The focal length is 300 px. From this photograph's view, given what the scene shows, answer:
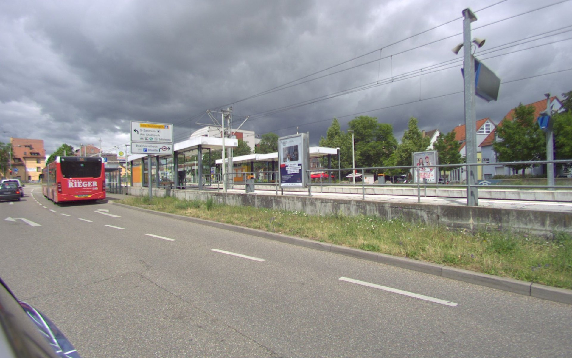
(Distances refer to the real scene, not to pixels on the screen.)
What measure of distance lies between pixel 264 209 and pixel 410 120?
20.5 meters

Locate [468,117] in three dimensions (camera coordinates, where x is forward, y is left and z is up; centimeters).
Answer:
(653, -411, 129)

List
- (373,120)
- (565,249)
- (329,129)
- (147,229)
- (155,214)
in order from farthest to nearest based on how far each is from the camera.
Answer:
(373,120) > (329,129) > (155,214) > (147,229) > (565,249)

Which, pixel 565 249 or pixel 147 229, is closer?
pixel 565 249

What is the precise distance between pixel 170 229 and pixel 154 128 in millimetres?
10656

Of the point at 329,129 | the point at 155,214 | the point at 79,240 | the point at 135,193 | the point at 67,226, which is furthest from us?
the point at 329,129

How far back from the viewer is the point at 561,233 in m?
5.23

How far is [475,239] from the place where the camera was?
587cm

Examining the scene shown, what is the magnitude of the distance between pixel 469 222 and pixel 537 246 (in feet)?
5.00

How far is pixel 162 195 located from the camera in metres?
20.6

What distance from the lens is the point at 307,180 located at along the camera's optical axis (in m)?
10.2

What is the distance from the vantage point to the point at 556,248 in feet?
16.5

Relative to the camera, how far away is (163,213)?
13.1m

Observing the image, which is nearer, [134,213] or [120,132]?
[134,213]

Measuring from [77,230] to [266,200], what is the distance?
657cm

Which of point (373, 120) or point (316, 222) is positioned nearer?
point (316, 222)

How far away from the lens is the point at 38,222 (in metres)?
12.7

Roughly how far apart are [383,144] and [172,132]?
150 feet

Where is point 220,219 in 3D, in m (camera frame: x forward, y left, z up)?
(10.72, 2.19, -1.45)

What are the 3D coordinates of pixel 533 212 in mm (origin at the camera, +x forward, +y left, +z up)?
(5537, -4690, -622)

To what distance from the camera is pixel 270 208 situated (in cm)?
1141

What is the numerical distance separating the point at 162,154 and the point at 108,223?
756 cm

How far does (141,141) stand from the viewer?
58.7ft
